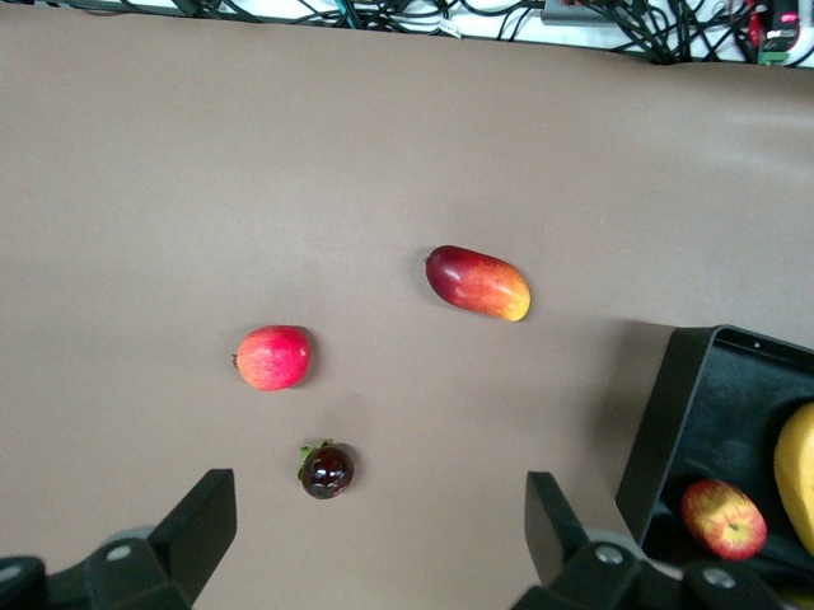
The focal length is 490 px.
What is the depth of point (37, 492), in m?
0.638
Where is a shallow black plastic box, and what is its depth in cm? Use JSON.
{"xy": [730, 384], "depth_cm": 55.7}
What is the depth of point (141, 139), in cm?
60.5
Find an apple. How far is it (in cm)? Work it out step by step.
Pixel: (719, 514)
Edges: (700, 542), (746, 496)
Apparent span = sqrt((746 - 700)**2 + (542 - 496)**2) = 65 px
Real span ~ 6.7 cm
Depth = focal length * real span / apparent span = 490 * 6.7 / 65 = 50.5 cm
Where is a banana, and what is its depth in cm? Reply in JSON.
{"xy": [795, 444], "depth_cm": 52.7}
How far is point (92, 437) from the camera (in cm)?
62.9
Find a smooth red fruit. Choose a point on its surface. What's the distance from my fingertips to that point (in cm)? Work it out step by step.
Where the fingertips would meet: at (380, 496), depth ~ 16.4 cm
Smooth red fruit: at (272, 356), depth ~ 53.1 cm
Forward = object depth - fingertip depth = 53.1 - 16.4 = 36.7 cm
Right of the fingertips ~ -13.9 cm
Down from the fingertips ~ -1.3 cm
Distance = sqrt(forward**2 + right**2 + down**2) = sqrt(36.7**2 + (-13.9)**2 + (-1.3)**2) = 39.3 cm
